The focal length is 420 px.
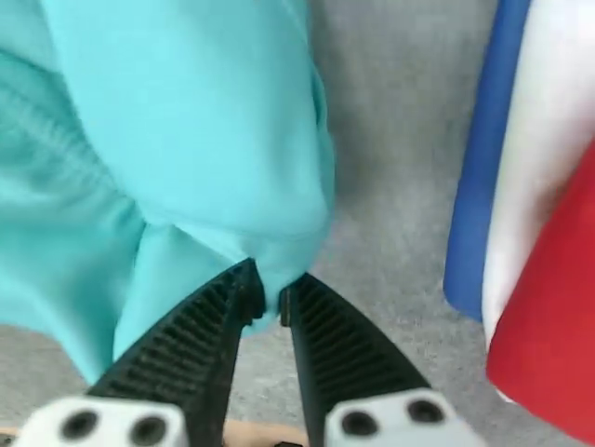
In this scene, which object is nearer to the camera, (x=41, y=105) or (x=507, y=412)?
(x=41, y=105)

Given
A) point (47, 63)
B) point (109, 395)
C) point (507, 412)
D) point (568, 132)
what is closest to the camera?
point (109, 395)

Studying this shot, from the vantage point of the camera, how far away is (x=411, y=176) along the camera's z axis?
0.15 m

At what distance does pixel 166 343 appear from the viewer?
0.310 feet

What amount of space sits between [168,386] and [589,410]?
94 millimetres

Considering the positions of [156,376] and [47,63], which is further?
[47,63]

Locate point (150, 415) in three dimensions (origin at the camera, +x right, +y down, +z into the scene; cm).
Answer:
(-2.5, 3.4, 7.4)

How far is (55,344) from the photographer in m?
0.22

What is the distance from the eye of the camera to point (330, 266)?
175 millimetres

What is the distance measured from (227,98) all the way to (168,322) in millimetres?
57

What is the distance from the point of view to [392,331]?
0.635 ft

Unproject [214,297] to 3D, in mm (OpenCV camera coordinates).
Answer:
(-20, 21, 111)

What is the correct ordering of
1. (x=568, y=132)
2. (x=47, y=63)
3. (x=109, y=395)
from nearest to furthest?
1. (x=109, y=395)
2. (x=568, y=132)
3. (x=47, y=63)

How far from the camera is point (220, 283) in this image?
0.12 meters

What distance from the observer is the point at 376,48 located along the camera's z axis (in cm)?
12.8

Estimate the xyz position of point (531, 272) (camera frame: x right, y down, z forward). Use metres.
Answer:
(0.062, 0.014, 0.110)

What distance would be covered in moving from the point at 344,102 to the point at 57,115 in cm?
9.8

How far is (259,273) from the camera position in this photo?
0.13m

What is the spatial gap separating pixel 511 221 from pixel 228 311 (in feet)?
0.27

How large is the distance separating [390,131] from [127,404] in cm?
11.0

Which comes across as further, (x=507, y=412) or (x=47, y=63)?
(x=507, y=412)

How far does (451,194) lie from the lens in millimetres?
152
